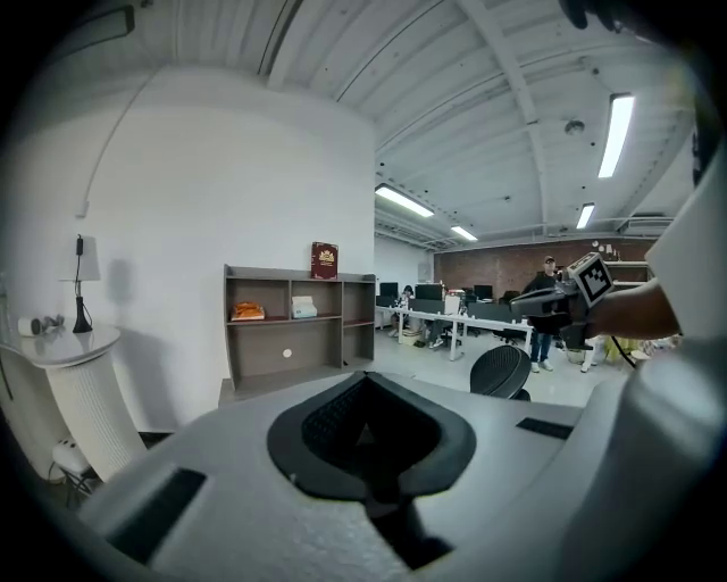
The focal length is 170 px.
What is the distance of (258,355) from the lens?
854 mm

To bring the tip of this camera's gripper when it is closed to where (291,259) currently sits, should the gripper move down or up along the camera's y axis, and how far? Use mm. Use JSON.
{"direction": "up", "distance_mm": 224}

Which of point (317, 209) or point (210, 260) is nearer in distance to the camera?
point (210, 260)

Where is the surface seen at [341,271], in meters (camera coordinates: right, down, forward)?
(-0.150, -0.120, 1.160)

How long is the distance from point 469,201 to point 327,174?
3.040 meters

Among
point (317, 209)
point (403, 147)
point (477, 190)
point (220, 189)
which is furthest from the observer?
point (477, 190)

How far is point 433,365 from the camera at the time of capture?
2514 millimetres

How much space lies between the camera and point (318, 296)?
1063 mm

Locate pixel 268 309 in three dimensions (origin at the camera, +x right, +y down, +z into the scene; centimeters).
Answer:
(-52.8, 11.8, 88.6)

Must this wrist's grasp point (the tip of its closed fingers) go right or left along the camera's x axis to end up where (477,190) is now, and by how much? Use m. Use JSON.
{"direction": "right", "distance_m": 1.961}

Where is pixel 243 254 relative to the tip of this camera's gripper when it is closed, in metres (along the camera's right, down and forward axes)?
(-0.647, -0.239, 0.692)

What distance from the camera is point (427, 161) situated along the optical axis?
1.930 metres

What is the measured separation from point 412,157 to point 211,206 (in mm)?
2276

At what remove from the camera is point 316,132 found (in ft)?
3.241

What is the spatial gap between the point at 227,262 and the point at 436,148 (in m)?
2.413

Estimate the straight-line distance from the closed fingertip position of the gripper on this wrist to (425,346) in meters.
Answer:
3.719

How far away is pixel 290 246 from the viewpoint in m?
0.952

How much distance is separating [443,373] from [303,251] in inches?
97.00

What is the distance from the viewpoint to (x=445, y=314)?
9.482ft

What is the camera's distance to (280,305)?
922 mm

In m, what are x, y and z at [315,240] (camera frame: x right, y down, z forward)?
(-0.304, -0.306, 1.044)

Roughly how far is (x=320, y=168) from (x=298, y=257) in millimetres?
657

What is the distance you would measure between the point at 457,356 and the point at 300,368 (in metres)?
2.929

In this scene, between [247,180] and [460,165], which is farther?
[460,165]

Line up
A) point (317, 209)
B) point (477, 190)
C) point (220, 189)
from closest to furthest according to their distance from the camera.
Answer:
point (220, 189) < point (317, 209) < point (477, 190)

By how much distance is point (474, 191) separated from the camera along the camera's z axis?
8.030ft

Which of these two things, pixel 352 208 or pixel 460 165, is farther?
pixel 460 165
